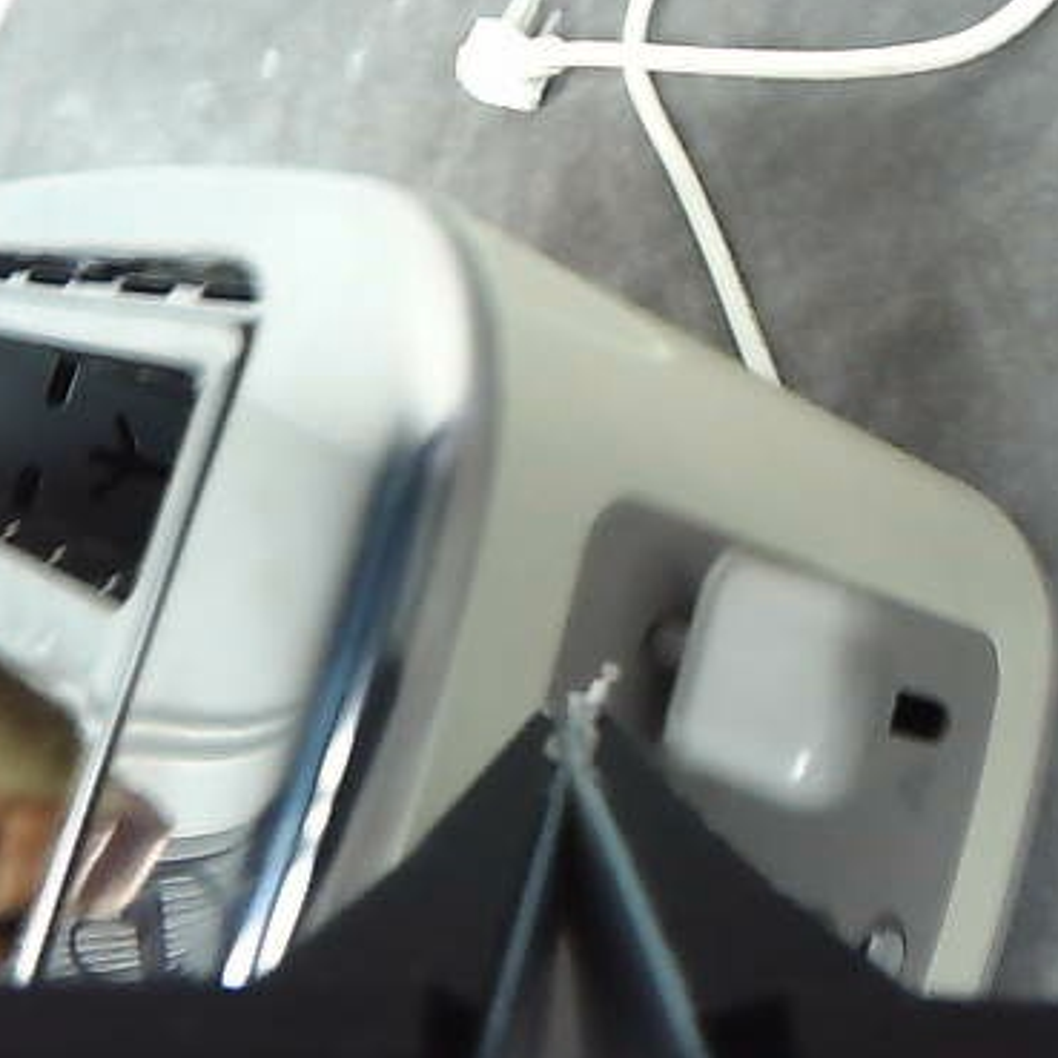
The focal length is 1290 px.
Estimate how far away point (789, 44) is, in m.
0.386
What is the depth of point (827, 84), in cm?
37.1
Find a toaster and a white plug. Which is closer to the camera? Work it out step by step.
Toaster: pixel (273, 463), depth ~ 17.0 cm
White plug: pixel (503, 67), depth ~ 46.5 cm
Depths: 17.0 < 46.5
Answer: toaster
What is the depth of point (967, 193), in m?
0.327
